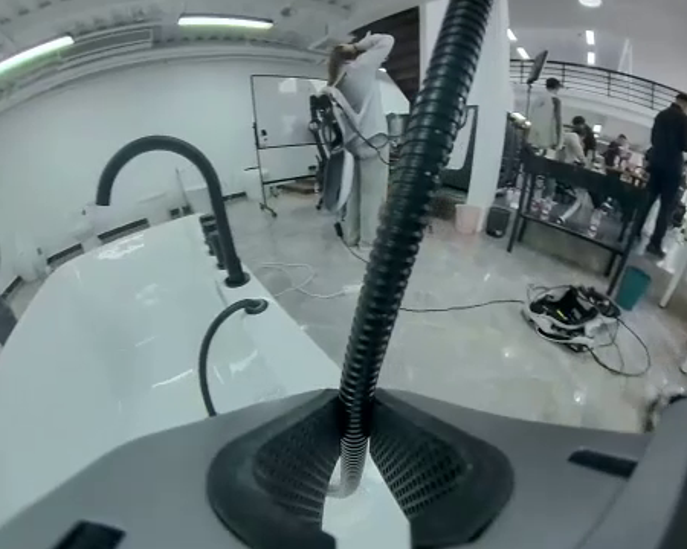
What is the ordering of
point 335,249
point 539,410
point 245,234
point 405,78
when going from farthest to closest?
point 405,78
point 245,234
point 335,249
point 539,410

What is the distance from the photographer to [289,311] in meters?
1.233

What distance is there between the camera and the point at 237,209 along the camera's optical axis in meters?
3.252

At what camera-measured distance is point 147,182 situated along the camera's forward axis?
9.237ft

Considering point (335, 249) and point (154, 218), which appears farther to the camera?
point (154, 218)

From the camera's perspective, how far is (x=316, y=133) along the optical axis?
2616 mm

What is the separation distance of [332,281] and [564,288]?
58.95 inches

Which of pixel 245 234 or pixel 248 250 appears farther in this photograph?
pixel 245 234

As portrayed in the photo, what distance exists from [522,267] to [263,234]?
2401 millimetres

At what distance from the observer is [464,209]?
215.3 centimetres

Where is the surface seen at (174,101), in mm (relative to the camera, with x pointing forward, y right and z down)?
(2540, -2534, -2609)

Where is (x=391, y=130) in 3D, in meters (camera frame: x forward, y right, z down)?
(3.585, 0.817, -2.511)

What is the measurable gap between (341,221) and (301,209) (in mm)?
1302

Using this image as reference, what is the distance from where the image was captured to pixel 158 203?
8.583 ft

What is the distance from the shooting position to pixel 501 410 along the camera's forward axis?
27.50 inches

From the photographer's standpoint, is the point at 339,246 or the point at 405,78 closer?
the point at 339,246

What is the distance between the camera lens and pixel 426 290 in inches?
53.76

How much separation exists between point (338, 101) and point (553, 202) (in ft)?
6.196

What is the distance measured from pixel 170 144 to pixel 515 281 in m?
1.869

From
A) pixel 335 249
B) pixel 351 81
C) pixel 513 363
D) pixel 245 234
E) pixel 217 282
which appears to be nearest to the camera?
pixel 217 282

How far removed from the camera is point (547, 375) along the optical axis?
768mm

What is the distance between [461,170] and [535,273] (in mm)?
1611

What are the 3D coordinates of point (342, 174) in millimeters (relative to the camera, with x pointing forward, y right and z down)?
(1515, -8, -689)
